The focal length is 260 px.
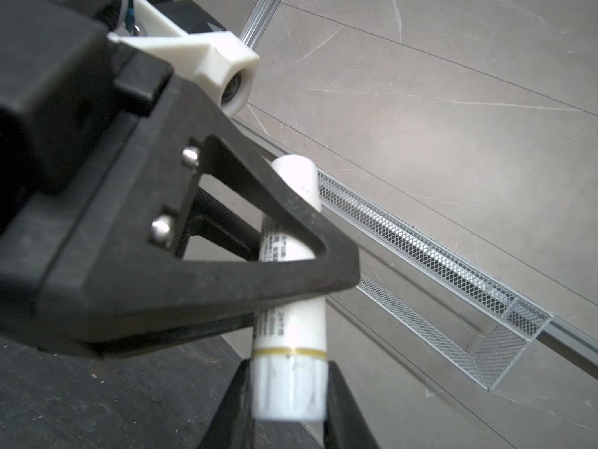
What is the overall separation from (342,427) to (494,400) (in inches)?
22.46

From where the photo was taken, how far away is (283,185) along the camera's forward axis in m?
0.089

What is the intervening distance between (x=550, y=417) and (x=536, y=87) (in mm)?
527

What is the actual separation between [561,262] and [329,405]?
0.574 meters

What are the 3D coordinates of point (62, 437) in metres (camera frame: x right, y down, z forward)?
(-0.267, 0.225, 0.291)

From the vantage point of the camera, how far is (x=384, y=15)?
60.3 cm

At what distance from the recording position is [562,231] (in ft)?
1.507

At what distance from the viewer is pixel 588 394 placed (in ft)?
1.421

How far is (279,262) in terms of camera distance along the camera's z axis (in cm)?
7.6

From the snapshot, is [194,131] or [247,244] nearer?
[194,131]

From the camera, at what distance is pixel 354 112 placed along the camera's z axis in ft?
1.974

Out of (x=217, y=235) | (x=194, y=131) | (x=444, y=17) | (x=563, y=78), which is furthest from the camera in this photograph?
(x=444, y=17)

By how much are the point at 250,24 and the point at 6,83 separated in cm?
80.8

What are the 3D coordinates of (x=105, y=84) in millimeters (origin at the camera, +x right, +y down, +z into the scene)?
(-43, -29, 57)

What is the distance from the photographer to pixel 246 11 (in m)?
0.671

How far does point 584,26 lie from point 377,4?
1.237ft

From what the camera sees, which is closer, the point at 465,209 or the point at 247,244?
the point at 247,244

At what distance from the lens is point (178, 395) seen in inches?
16.55

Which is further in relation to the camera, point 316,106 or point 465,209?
point 316,106

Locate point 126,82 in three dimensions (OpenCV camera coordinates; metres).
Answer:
(-0.043, -0.034, 0.065)

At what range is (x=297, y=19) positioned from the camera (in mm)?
682

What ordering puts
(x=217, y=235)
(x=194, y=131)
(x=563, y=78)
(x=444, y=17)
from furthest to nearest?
(x=444, y=17) → (x=563, y=78) → (x=217, y=235) → (x=194, y=131)

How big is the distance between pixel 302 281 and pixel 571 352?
1.935ft
